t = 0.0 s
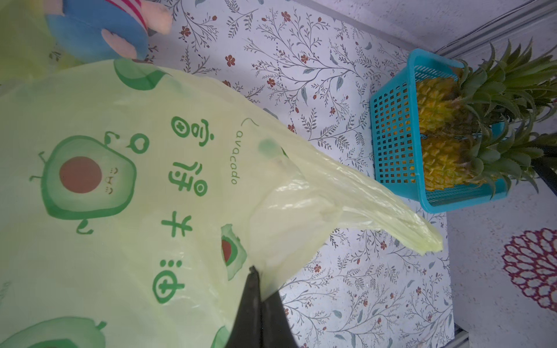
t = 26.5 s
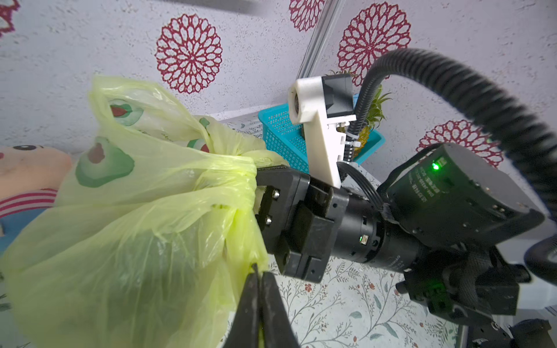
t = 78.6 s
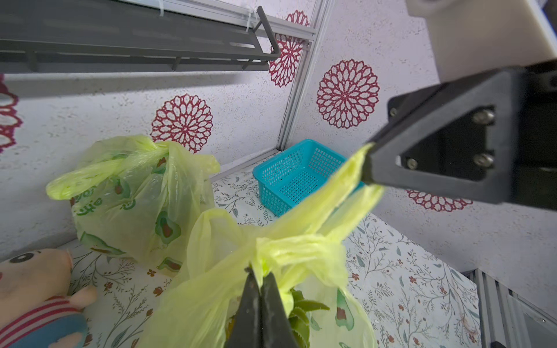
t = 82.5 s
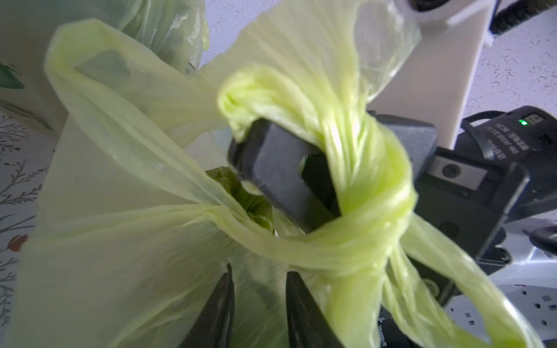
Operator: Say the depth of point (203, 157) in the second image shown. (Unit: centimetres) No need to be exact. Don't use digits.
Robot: Twelve centimetres.
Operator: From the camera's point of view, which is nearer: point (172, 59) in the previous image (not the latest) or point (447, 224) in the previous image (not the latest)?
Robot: Point (172, 59) in the previous image (not the latest).
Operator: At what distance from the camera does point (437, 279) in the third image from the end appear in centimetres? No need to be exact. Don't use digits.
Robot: Fifteen centimetres.
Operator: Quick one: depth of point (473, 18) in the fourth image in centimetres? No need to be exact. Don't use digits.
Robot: Seven centimetres.
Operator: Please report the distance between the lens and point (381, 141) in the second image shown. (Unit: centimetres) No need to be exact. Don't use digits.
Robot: Fifty-eight centimetres.
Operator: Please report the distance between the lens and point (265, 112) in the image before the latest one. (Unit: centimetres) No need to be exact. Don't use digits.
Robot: Sixty-eight centimetres.
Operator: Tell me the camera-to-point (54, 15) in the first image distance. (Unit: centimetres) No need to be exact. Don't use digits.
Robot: Sixteen centimetres.
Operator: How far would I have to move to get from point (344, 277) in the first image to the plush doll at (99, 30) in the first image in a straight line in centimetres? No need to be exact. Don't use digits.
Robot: Forty-seven centimetres.
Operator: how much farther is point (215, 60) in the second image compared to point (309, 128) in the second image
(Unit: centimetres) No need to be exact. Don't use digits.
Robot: Thirty-three centimetres.
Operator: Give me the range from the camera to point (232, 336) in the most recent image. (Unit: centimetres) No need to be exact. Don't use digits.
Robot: Ten centimetres.
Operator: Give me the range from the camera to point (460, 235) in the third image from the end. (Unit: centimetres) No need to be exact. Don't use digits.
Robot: Thirteen centimetres.
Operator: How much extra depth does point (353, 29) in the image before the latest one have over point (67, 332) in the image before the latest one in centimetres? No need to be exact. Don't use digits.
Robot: Thirty-three centimetres.
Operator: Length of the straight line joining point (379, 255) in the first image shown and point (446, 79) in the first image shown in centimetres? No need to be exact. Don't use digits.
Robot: Thirty-three centimetres.
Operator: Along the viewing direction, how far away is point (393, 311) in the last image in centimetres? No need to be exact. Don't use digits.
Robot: Seven centimetres.
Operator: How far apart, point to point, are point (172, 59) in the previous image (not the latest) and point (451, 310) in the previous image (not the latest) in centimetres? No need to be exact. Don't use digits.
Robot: Seventy-six centimetres.
